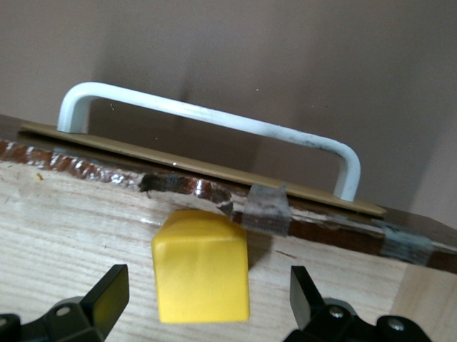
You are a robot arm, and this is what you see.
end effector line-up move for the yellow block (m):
0.005 left / 0.024 up
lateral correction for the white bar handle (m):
0.071 left
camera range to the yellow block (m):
0.141
